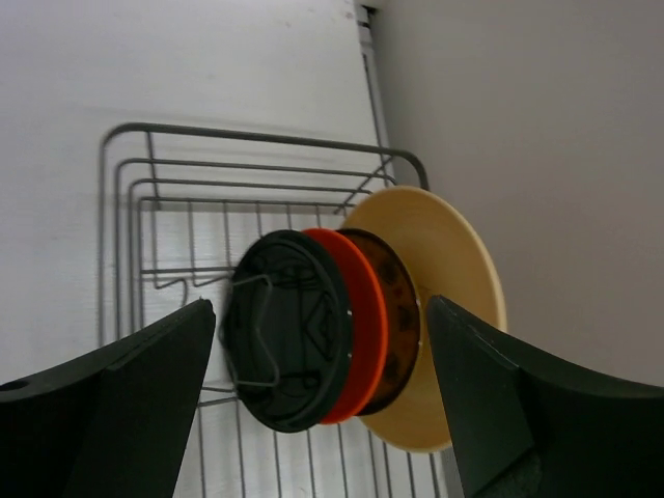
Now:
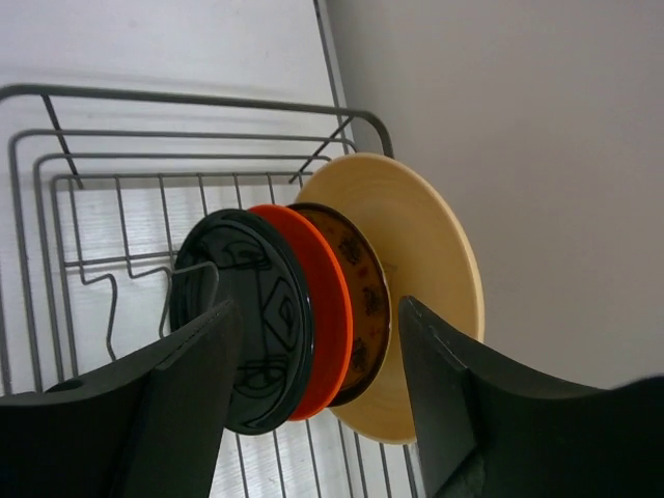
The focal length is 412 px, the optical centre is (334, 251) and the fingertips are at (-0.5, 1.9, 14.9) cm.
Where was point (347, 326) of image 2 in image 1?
[381, 336]
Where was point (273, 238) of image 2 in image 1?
[321, 256]
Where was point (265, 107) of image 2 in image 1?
[316, 145]
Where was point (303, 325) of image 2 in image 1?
[341, 335]
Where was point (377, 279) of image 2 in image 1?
[410, 299]
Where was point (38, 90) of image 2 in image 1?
[142, 128]
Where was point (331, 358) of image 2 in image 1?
[365, 366]
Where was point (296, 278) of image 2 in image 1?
[338, 292]
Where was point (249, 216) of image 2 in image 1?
[302, 236]
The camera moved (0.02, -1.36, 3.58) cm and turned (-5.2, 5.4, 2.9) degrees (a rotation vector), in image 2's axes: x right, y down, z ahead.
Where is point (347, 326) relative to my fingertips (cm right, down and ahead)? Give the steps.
Same point in image 1: (381, 336)
Lens distortion: small
With the camera's turn undone = (381, 336) rotated by (5.2, -5.4, -2.9) degrees = (345, 296)
Shift in y = 296 - 326 = -30 px
Pixels from centre = 296 - 251 = 45 px
Depth = (focal length × move down - pixels from centre × move ahead) / shift = (412 × (-1.36) - 45 × 3.58) / (-30) = (-560.32 - 161.1) / (-30) = -721.42 / (-30) = 24.0 cm
Right of the camera = (x - centre x) × depth / focal length = (347 - 334) × 24.0 / 412 = 0.8 cm
Down from the camera = (y - centre y) × depth / focal length = (326 - 251) × 24.0 / 412 = 4.4 cm
From the fingertips = (right, down, depth) - fingertips = (0.8, 4.4, 24.0) - (-0.5, 1.9, 14.9) = (1.3, 2.5, 9.1) cm
Between the fingers? no
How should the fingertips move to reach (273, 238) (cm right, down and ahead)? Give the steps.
Same point in image 1: (321, 256)
Lens distortion: small
With the camera's turn undone = (321, 256) rotated by (5.2, -5.4, -2.9) degrees = (281, 220)
Shift in y = 220 - 238 = -18 px
Pixels from centre = 220 - 251 = -31 px
Depth = (focal length × move down - pixels from centre × move ahead) / shift = (412 × (-1.36) - (-31) × 3.58) / (-18) = (-560.32 - (-110.98)) / (-18) = -449.34 / (-18) = 25.0 cm
Right of the camera = (x - centre x) × depth / focal length = (273 - 334) × 25.0 / 412 = -3.7 cm
Down from the camera = (y - centre y) × depth / focal length = (238 - 251) × 25.0 / 412 = -0.8 cm
From the fingertips = (right, down, depth) - fingertips = (-3.7, -0.8, 25.0) - (-0.5, 1.9, 14.9) = (-3.2, -2.7, 10.1) cm
Between the fingers? no
